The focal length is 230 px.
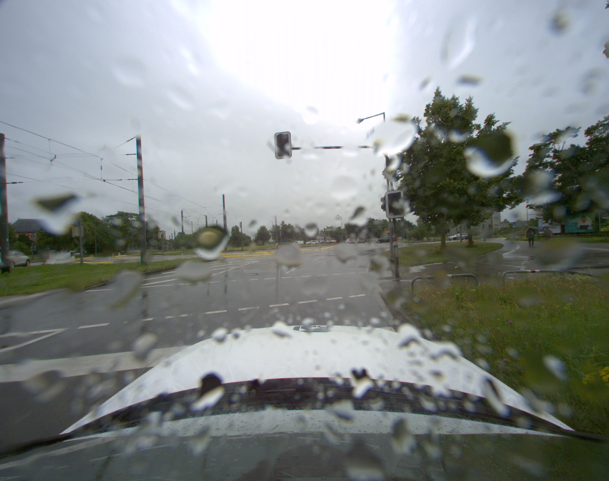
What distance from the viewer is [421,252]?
61.5 feet

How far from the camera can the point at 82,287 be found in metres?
7.68

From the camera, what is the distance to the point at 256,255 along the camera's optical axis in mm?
21949

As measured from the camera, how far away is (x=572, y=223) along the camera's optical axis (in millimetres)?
33463

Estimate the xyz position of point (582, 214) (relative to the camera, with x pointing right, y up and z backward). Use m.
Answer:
(38.57, 3.40, -32.10)

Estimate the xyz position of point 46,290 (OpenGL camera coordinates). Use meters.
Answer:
(-8.65, -1.68, -7.53)

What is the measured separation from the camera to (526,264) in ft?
31.1

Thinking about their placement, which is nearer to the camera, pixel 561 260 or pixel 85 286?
pixel 85 286

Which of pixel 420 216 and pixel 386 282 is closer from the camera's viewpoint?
pixel 386 282

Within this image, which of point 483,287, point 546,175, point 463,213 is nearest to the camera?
point 483,287

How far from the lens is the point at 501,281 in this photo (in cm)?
528

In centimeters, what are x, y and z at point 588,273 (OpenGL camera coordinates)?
(644, -78, -524)

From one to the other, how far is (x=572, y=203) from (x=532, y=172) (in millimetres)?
6587

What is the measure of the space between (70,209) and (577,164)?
329 ft

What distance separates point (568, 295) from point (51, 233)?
79229 millimetres

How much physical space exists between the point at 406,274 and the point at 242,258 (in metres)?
13.5

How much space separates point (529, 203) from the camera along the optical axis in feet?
116

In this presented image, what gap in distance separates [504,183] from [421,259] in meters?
14.3

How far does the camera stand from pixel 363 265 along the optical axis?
12761mm

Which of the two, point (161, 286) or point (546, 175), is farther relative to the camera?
point (546, 175)

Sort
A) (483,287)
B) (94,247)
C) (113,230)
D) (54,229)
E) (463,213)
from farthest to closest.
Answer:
(113,230) > (94,247) > (54,229) > (463,213) > (483,287)

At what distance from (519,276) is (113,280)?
13109 mm

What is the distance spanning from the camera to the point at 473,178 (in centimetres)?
1472
